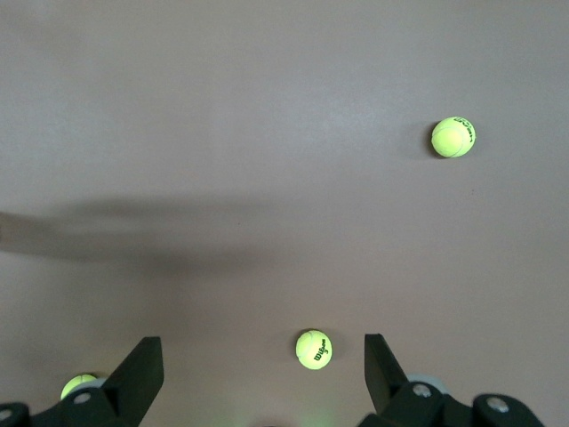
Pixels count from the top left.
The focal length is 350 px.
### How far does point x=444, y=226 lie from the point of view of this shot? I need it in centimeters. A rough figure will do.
63 centimeters.

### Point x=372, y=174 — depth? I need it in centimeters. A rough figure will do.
62 centimeters.

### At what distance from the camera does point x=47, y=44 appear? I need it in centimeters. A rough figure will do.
58 centimeters.

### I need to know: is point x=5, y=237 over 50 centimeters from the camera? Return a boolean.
True

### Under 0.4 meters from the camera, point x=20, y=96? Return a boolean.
False

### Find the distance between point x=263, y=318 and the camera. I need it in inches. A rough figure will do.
26 inches.

